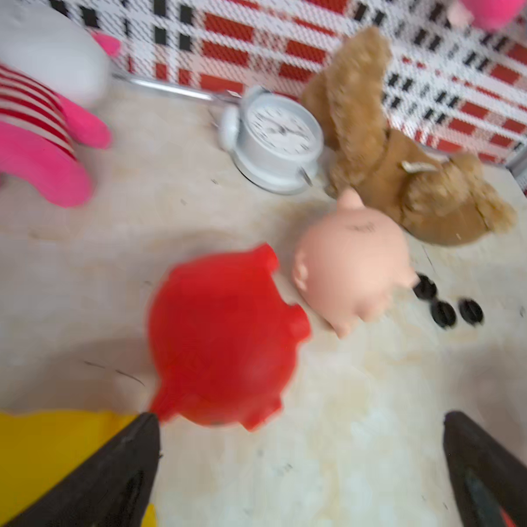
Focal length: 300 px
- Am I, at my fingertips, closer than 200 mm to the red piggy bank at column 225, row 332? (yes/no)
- yes
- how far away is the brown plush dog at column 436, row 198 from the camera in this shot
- 311 mm from the camera.
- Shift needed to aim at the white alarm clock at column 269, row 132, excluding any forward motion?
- It needs 34 mm left and 56 mm up.
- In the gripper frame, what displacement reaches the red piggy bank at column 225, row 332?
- It's 44 mm left, 29 mm down and 79 mm forward in the gripper's frame.
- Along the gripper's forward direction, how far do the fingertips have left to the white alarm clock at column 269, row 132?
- Close to 323 mm.
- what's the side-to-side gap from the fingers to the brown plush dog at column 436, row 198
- I'd say 146 mm right.
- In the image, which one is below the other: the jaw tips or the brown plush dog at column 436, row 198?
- In the image, the jaw tips are below the brown plush dog at column 436, row 198.
